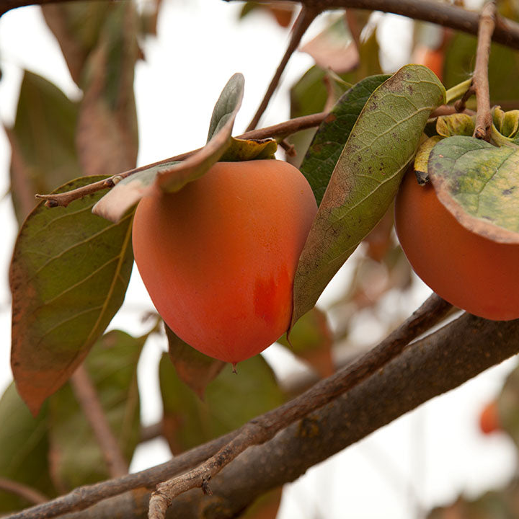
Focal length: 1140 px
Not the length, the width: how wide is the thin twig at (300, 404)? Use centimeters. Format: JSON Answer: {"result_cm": 0.7}
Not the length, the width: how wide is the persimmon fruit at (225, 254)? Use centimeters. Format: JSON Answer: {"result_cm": 7.1}
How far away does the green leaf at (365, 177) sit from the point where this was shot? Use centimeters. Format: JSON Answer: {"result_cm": 40.1}
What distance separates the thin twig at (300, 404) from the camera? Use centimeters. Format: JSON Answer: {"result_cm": 46.4}
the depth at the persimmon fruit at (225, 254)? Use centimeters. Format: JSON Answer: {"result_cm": 40.6}
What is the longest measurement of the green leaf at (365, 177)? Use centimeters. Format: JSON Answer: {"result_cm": 10.2}
